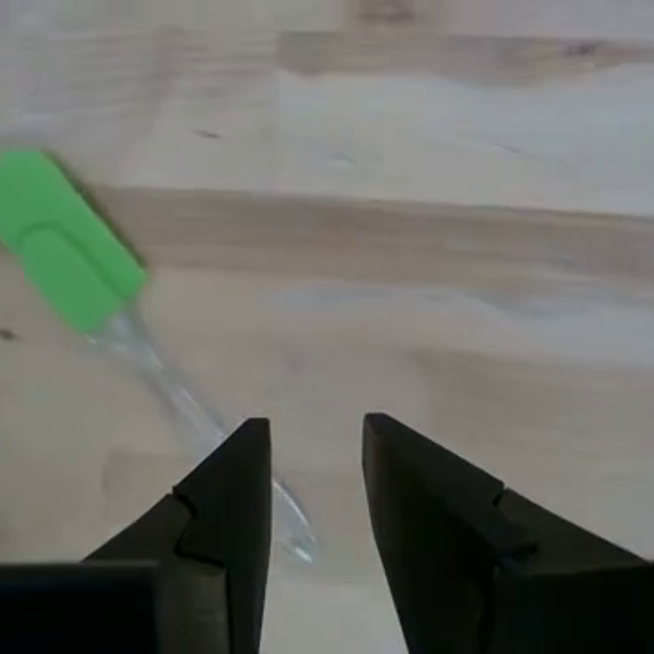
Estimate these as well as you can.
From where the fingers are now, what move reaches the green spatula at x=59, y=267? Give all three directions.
3.2 inches left, 0.2 inches up and 4.4 inches forward
